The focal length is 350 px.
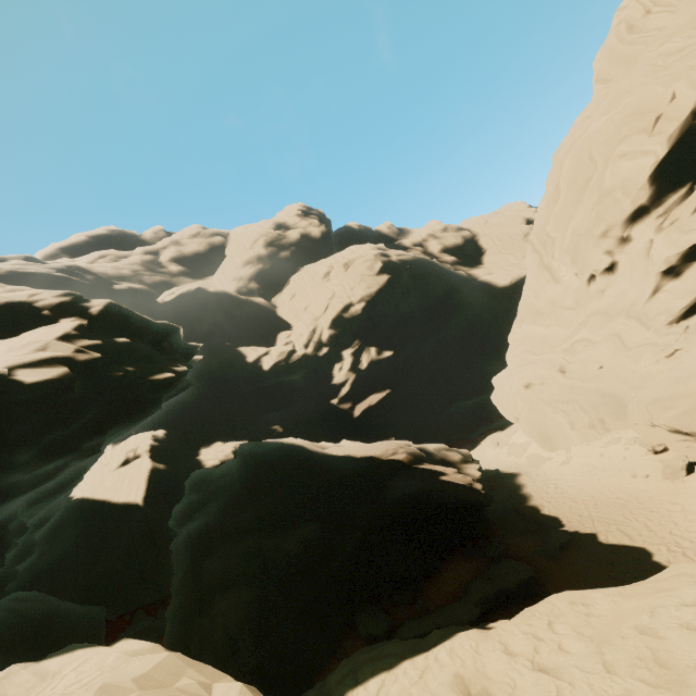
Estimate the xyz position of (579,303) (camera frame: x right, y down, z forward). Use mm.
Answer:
(18615, -3548, 28031)

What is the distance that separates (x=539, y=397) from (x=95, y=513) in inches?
1595

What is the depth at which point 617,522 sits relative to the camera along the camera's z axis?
1658 centimetres

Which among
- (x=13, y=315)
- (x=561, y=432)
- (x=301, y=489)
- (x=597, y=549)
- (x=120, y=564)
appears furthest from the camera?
(x=120, y=564)

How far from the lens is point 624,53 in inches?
1139

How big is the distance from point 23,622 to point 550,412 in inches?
1445

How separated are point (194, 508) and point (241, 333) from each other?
4618 cm

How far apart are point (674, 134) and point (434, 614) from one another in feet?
91.7

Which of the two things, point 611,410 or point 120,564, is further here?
point 120,564

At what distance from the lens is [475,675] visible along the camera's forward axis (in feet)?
18.9

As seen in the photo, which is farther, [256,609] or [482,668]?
[256,609]

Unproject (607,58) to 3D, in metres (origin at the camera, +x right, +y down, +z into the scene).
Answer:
(22.20, -24.80, 29.78)

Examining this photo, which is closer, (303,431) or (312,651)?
(312,651)

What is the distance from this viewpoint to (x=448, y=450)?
1028 inches

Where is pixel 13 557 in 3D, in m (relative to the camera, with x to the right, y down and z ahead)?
(-24.43, 15.29, 25.42)

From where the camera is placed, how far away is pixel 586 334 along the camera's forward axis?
26.0 meters

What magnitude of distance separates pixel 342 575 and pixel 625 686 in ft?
44.6

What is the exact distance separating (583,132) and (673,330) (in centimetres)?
1561

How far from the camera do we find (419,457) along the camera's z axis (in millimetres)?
21125

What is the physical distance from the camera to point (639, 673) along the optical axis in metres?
4.58

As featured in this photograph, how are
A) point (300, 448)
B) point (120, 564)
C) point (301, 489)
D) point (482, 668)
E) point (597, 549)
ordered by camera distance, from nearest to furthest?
point (482, 668) → point (597, 549) → point (301, 489) → point (300, 448) → point (120, 564)

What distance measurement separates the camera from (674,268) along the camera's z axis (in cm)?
2153

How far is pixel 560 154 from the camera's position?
2867 cm
